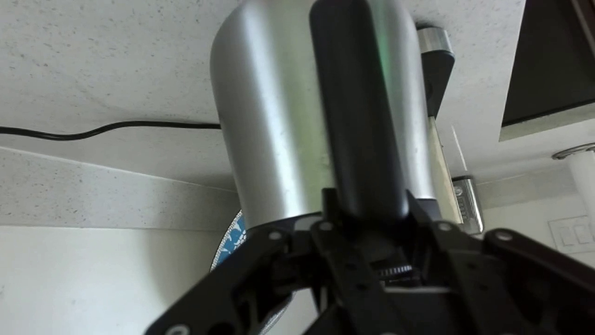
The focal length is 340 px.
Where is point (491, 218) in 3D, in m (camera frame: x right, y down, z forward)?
(0.729, 0.191, 1.301)

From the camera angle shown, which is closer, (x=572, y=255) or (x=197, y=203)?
(x=197, y=203)

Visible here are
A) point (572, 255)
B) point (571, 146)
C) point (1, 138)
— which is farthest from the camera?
point (572, 255)

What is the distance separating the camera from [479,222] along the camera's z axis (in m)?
1.150

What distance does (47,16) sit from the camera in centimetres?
25.9

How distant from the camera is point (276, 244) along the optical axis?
0.370 ft

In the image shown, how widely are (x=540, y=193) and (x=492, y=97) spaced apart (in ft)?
2.954

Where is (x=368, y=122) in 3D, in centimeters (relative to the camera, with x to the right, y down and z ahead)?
(2.8, -1.9, 13.9)

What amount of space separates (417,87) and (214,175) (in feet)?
1.905

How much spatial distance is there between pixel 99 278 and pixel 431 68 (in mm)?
566

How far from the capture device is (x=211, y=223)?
2.566 ft

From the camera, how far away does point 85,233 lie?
0.538 meters

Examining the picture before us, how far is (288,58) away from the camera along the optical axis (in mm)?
176

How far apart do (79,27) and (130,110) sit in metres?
0.148

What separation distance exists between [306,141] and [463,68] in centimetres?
34.7

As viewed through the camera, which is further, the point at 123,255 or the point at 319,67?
the point at 123,255

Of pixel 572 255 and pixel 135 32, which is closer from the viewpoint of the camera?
pixel 135 32

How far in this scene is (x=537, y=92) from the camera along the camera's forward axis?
777 millimetres

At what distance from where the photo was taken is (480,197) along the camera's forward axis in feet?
4.354

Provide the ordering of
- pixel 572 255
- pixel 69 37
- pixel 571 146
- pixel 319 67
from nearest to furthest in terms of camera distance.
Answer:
1. pixel 319 67
2. pixel 69 37
3. pixel 571 146
4. pixel 572 255

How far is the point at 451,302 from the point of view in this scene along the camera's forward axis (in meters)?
0.091

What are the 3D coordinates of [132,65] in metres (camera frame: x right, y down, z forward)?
(-0.162, -0.100, 0.330)

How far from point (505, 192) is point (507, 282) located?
1.358 m
